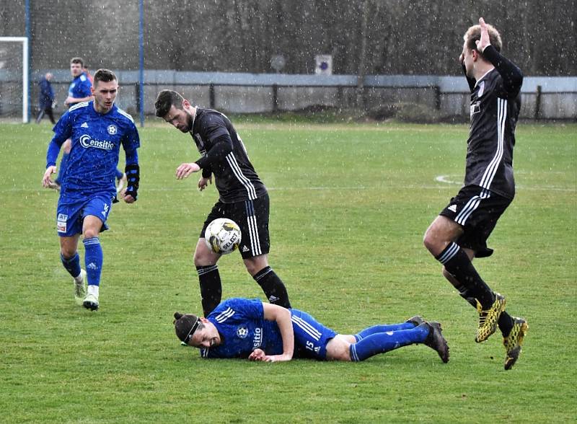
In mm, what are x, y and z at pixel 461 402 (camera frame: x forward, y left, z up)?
(11328, -1022, -1124)

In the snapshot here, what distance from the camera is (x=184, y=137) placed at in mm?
66500

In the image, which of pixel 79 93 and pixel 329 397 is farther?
pixel 79 93

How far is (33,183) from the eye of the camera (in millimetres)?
38969

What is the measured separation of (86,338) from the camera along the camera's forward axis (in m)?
14.6

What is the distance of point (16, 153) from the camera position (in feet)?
168

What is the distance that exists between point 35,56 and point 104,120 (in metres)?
59.1

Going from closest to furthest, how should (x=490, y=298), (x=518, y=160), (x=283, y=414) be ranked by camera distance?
(x=283, y=414)
(x=490, y=298)
(x=518, y=160)

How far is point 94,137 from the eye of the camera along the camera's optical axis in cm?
1719

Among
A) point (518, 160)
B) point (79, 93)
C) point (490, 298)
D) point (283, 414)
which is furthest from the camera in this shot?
point (518, 160)

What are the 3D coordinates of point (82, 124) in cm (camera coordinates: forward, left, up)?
(1723, 185, 79)

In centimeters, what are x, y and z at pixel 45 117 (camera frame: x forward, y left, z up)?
(7837, 993, 384)

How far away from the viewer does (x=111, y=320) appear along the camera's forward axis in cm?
1595

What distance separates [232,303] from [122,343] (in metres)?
1.36

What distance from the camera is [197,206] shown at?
33.0 m

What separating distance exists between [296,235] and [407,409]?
51.3ft

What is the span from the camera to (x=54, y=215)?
30219mm

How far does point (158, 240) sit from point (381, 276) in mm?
5705

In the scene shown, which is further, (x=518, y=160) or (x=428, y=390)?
(x=518, y=160)

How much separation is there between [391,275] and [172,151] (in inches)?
1359

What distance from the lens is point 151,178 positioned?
42.1 m

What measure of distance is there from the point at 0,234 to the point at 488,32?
13.9 meters
